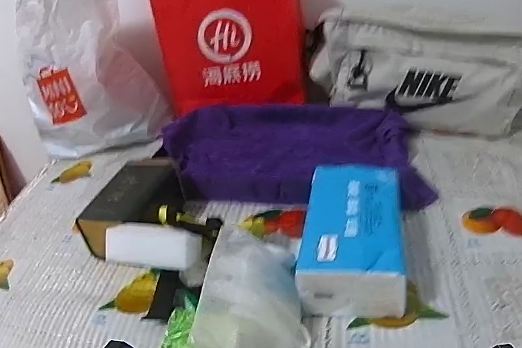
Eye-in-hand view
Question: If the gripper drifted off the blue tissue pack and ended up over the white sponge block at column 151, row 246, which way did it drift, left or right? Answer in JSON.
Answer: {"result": "left"}

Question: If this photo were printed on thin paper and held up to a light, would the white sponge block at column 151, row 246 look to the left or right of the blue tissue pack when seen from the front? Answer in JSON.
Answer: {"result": "left"}

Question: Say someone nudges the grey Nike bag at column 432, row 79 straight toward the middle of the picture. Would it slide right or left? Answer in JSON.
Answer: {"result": "left"}

